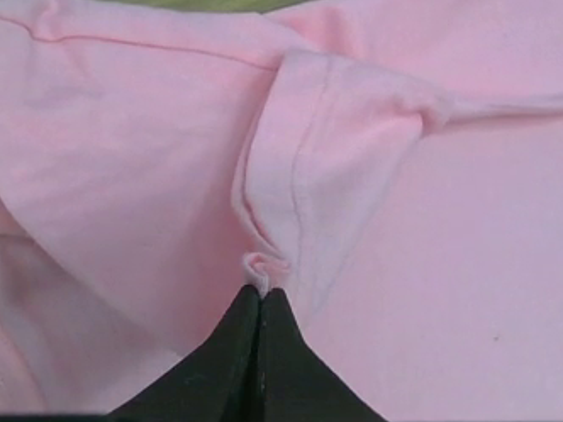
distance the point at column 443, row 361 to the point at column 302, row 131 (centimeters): 12.4
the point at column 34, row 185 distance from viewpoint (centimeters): 22.7
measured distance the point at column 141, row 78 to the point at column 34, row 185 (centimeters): 5.7
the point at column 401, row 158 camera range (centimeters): 29.2
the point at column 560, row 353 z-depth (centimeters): 32.2
